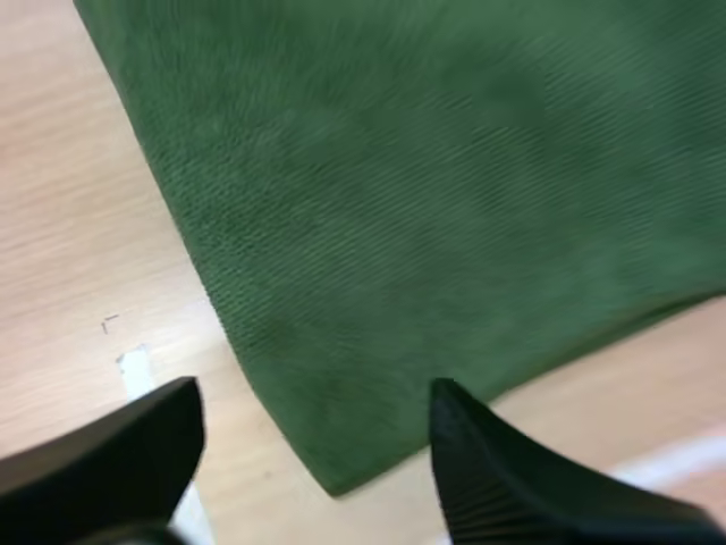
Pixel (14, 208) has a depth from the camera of 16.8 cm.
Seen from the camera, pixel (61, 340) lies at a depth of 17.0 cm.
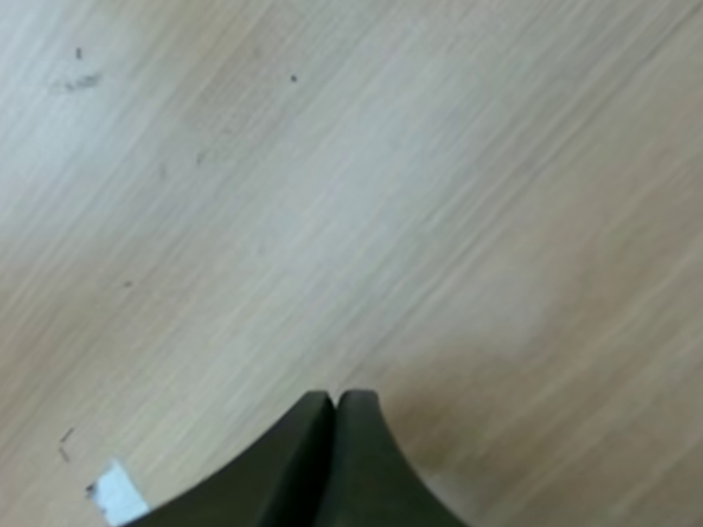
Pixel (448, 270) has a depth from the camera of 12.7 cm.
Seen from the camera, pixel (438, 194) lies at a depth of 12.9 cm.
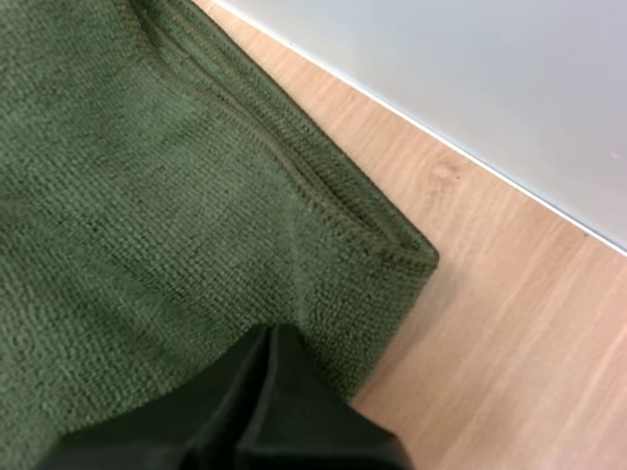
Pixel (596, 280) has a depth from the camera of 11.7 cm.
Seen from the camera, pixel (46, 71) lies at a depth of 14.3 cm.
